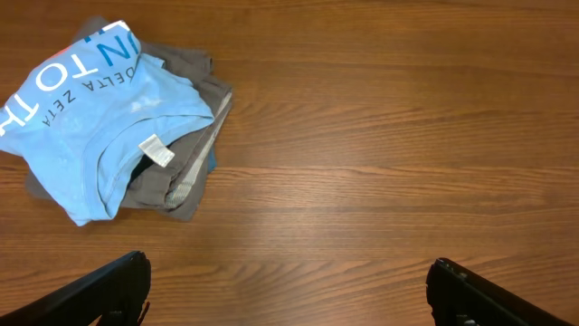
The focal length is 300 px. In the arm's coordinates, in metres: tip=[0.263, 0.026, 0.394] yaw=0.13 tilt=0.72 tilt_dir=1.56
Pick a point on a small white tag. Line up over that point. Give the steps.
Small white tag: pixel (156, 151)
Where the gripper would land: (260, 246)
Error right in the picture: about -0.151 m
Error up in the picture: about 0.130 m
Picture right, in the arm's axes = (cos(yaw), sin(yaw)) = (cos(0.13), sin(0.13)) = (0.992, 0.130)
Picture up, in the arm's axes = (-sin(yaw), cos(yaw)) = (-0.130, 0.992)
Move = error right * picture right + error up * picture up = -0.151 * (0.992, 0.130) + 0.130 * (-0.130, 0.992) = (-0.167, 0.109) m
Target = tip + move = (0.263, 0.026) + (-0.167, 0.109) = (0.096, 0.135) m
Length of the move = sqrt((-0.167)^2 + 0.109^2) = 0.199 m
Already lined up (within 0.02 m)? 0.199 >= 0.02, so no
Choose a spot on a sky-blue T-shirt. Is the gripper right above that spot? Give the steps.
Sky-blue T-shirt: pixel (99, 118)
Where the gripper would land: (260, 246)
Error right in the picture: about -0.218 m
Error up in the picture: about 0.163 m
Picture right, in the arm's axes = (cos(yaw), sin(yaw)) = (cos(0.13), sin(0.13)) = (0.992, 0.130)
Picture up, in the arm's axes = (-sin(yaw), cos(yaw)) = (-0.130, 0.992)
Move = error right * picture right + error up * picture up = -0.218 * (0.992, 0.130) + 0.163 * (-0.130, 0.992) = (-0.237, 0.133) m
Target = tip + move = (0.263, 0.026) + (-0.237, 0.133) = (0.026, 0.159) m
Length of the move = sqrt((-0.237)^2 + 0.133^2) = 0.272 m
Lined up (within 0.02 m)? 0.272 >= 0.02, so no
